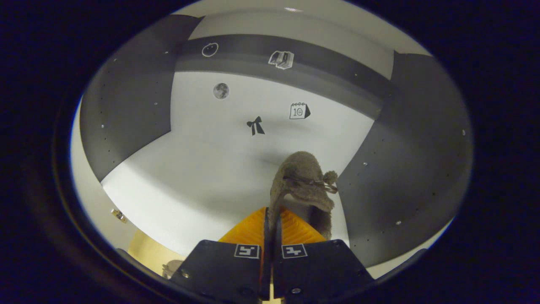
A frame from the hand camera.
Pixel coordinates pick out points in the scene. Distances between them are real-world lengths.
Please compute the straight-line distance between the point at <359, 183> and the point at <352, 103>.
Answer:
Somewhere around 18.4 cm.
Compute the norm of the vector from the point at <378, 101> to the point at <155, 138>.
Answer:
Just about 54.8 cm.
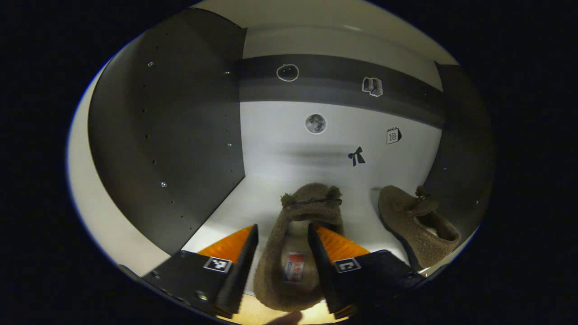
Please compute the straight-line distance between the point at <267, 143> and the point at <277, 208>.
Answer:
Somewhere around 15.9 cm.
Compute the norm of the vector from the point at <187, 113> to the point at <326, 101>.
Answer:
Just about 23.9 cm.
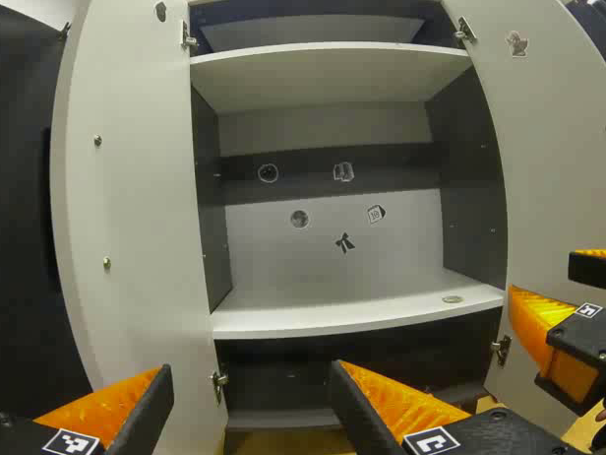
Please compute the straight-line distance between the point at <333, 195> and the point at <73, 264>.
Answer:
Somewhere around 61.9 cm.
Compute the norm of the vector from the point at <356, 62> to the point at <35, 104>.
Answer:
Just about 95.6 cm.
